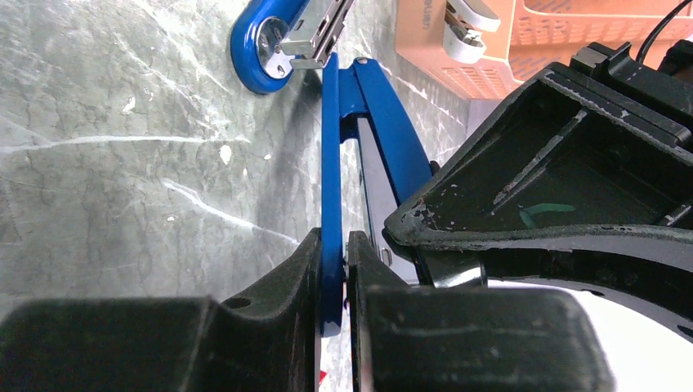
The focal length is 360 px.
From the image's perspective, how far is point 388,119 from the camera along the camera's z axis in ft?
0.569

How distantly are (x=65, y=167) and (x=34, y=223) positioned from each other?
0.018m

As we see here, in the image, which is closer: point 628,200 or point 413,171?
point 628,200

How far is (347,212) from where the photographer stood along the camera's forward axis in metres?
0.278

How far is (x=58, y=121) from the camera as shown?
0.105 m

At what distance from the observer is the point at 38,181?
102 millimetres

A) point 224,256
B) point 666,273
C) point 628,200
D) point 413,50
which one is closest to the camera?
point 628,200

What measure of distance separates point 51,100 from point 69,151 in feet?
0.051

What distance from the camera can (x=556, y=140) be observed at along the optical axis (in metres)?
0.119

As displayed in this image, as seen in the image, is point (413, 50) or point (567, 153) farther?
point (413, 50)

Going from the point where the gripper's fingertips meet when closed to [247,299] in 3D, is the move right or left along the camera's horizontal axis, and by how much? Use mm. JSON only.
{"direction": "left", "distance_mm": 17}

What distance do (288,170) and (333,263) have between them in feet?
0.304

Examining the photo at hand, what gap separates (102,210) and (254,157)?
7.4cm

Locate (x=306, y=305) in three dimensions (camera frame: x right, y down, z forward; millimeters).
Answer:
(-11, 27, 85)

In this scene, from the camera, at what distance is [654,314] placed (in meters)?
0.137

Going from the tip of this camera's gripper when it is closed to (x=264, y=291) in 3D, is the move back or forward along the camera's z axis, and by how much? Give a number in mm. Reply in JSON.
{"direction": "back", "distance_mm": 67}

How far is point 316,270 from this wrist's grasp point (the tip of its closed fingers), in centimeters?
4.2

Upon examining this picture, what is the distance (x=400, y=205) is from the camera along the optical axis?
152 millimetres

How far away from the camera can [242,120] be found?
169 millimetres

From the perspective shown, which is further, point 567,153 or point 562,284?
point 562,284

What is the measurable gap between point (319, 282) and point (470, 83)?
0.411 meters

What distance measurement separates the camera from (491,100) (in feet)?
2.115

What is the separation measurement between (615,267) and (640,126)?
0.203 feet

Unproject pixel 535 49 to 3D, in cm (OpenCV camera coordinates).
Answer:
(27.7, -22.0, 53.3)

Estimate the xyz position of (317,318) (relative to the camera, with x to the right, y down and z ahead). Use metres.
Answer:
(-0.011, 0.038, 0.110)

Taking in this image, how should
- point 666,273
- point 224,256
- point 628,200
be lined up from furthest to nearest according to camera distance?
point 224,256
point 666,273
point 628,200

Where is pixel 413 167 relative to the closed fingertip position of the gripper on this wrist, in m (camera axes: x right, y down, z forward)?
(0.033, -0.031, 0.012)
